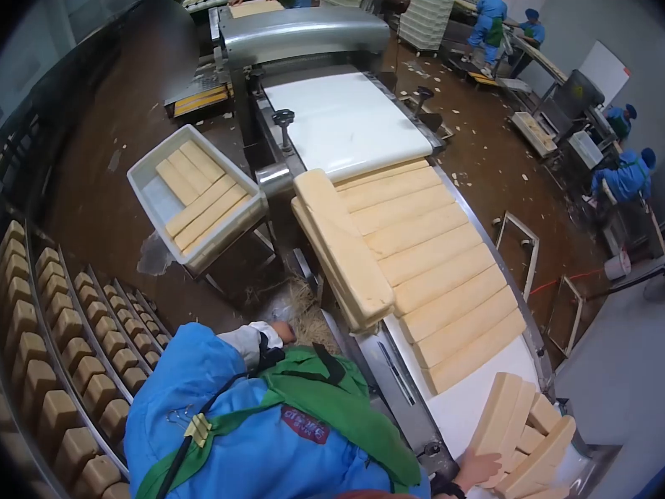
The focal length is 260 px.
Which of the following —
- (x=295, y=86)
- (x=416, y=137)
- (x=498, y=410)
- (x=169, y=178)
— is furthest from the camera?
(x=169, y=178)

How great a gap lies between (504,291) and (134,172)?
5.039 ft

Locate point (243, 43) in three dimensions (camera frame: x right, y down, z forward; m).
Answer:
(-0.322, -0.711, 0.645)

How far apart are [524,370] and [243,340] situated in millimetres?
799

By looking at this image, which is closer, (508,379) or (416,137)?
(508,379)

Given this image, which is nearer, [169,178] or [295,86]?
[295,86]

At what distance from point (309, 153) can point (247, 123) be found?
0.458m

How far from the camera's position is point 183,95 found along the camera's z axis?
1.938 meters

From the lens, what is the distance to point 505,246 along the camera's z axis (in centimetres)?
172.8

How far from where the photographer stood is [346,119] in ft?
2.573

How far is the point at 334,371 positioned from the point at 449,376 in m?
0.323

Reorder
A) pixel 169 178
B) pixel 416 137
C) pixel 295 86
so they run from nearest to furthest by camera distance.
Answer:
pixel 416 137 → pixel 295 86 → pixel 169 178

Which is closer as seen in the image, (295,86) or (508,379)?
(508,379)

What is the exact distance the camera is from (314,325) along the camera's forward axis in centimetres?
143.3

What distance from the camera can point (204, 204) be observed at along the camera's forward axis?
3.086 feet

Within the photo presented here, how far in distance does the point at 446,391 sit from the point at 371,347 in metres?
0.242

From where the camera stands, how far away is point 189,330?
33.6 cm

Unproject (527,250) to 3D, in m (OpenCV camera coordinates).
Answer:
(1.649, 0.012, 1.739)

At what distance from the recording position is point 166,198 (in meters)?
0.961

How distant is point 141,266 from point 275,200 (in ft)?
4.787

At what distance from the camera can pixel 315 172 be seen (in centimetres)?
59.2

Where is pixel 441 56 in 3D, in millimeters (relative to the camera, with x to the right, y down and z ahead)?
(1601, -2907, 2822)

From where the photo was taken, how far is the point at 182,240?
88.1 cm
